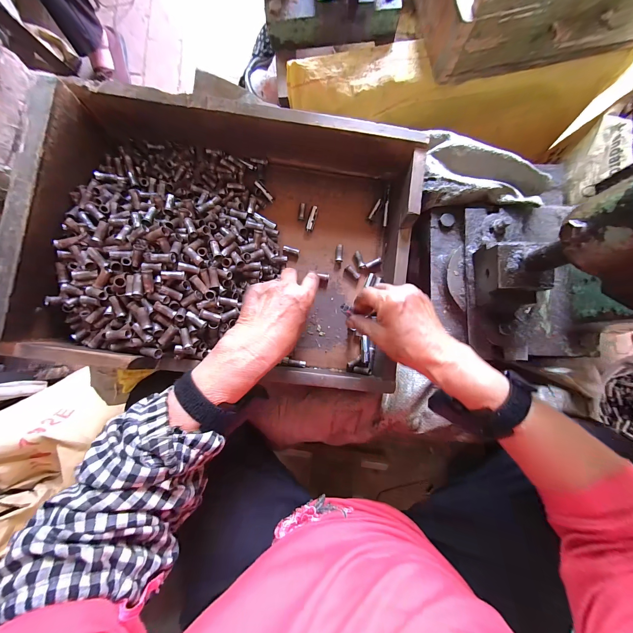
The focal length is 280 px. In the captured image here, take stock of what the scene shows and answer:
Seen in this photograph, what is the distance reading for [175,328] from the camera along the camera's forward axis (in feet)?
1.08

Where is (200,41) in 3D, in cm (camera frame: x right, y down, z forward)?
(-38.1, -90.2, 91.0)

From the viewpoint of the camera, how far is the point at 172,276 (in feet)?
1.07

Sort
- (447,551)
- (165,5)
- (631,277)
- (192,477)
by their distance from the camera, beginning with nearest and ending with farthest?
(631,277) → (192,477) → (447,551) → (165,5)

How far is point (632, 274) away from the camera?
19.9cm

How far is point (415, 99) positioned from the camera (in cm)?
48.0

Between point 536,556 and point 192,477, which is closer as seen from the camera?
point 192,477

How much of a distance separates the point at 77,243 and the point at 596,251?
50.8 cm

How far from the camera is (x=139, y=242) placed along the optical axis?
327 mm

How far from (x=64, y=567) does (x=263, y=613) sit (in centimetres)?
15.6

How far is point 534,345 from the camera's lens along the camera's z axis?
37.7 cm

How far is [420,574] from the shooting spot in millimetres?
262

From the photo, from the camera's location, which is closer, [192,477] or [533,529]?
[192,477]

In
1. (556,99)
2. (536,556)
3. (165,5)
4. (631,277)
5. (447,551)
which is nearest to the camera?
(631,277)

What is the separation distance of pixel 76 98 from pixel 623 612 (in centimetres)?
69.3

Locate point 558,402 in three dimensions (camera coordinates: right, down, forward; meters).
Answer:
(0.330, 0.117, 0.378)

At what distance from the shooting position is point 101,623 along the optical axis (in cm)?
19.6

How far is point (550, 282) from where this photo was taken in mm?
304

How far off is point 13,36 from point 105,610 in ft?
4.05

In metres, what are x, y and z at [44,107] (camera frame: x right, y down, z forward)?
(-0.295, -0.227, 0.302)

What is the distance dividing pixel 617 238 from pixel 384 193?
11.12 inches

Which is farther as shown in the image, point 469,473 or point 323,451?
point 323,451

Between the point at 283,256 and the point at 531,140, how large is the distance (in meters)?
0.58
